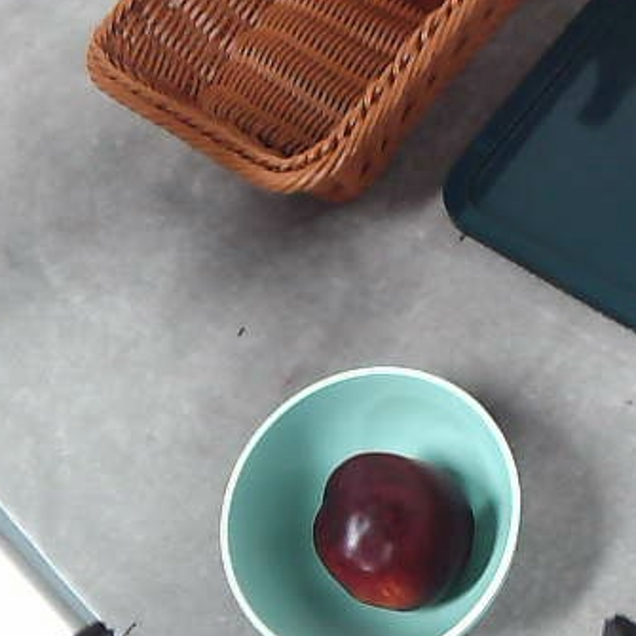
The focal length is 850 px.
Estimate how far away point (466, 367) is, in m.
0.392
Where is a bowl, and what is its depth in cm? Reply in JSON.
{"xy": [278, 483], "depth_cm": 35.8}
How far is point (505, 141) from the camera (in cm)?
42.1
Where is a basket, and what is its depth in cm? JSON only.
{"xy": [289, 74], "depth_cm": 47.8}
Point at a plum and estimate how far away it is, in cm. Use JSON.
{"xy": [392, 530], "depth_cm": 31.5}
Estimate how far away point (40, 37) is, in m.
0.584
